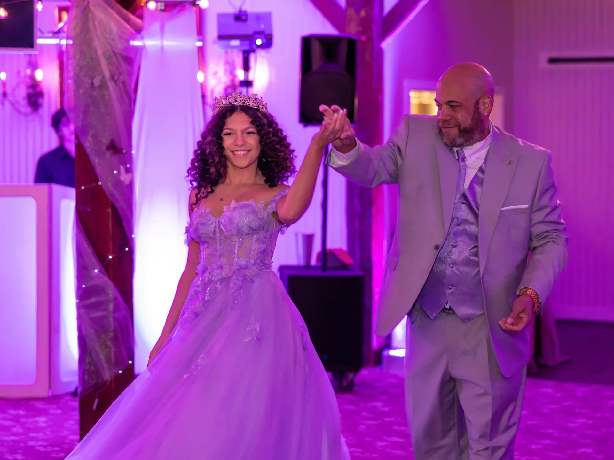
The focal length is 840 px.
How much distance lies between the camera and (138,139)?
5137mm

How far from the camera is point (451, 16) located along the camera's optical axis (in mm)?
7459

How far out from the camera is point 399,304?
275 cm

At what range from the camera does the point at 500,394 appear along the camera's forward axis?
2743mm

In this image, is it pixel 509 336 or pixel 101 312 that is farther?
pixel 101 312

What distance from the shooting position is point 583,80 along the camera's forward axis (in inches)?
329

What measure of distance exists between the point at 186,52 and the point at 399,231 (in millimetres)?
2319

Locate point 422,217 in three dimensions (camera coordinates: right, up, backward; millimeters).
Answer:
(381, 42, -2754)

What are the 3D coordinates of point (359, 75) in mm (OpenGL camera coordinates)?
(383, 1124, -6076)

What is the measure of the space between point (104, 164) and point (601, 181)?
594cm

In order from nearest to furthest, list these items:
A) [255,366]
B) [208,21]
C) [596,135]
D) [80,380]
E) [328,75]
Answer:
[255,366], [80,380], [328,75], [208,21], [596,135]

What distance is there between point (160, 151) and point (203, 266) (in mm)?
2552

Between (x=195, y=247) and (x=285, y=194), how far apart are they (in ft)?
1.26

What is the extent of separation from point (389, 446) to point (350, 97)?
2193 mm

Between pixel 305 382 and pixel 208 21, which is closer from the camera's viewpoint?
pixel 305 382

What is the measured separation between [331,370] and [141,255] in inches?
54.7

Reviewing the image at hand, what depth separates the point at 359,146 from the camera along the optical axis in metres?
2.57

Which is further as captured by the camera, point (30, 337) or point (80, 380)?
point (30, 337)

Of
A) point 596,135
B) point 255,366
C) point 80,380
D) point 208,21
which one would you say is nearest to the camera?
point 255,366

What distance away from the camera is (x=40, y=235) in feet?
17.0

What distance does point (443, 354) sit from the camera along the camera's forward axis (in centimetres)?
279

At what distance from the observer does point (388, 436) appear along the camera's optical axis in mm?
4273

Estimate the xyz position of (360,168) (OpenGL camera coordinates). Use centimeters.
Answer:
(17, 19, -261)
